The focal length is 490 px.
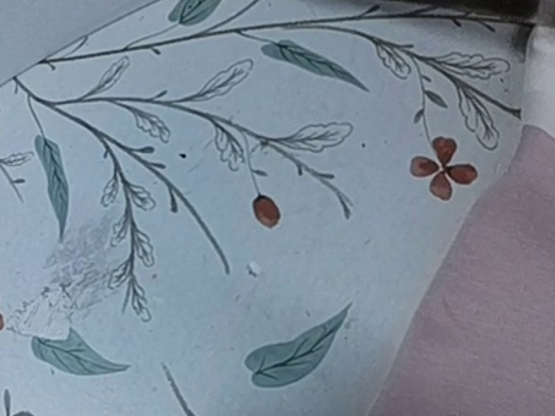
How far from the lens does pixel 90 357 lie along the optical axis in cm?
11.7

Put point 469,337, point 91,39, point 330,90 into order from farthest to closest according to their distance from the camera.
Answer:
point 91,39
point 330,90
point 469,337

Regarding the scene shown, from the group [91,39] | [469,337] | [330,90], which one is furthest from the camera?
[91,39]

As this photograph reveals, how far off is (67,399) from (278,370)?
5.9 centimetres

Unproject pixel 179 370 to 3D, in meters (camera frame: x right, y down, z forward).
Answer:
(-0.023, 0.038, 0.111)

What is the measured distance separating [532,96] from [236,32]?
79 mm

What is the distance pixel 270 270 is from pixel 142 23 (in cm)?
8.5

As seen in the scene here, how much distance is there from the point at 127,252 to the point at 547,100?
11.1 cm

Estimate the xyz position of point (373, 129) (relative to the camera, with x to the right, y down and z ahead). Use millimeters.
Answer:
(23, -19, 114)

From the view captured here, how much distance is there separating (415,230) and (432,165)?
0.016 metres

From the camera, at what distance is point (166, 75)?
0.132m

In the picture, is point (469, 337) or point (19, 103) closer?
point (469, 337)

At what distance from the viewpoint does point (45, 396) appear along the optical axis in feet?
0.384

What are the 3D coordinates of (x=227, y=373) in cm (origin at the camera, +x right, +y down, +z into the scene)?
(-1.1, 3.8, 10.8)

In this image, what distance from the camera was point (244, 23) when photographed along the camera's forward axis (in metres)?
0.130

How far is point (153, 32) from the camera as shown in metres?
0.137

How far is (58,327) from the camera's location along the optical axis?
0.397 ft

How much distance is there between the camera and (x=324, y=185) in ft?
0.373

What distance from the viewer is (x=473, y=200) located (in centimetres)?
10.5

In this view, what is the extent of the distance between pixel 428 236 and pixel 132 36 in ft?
0.333

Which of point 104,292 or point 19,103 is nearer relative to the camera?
point 104,292

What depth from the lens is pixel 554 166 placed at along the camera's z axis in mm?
102

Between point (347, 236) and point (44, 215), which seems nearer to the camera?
point (347, 236)
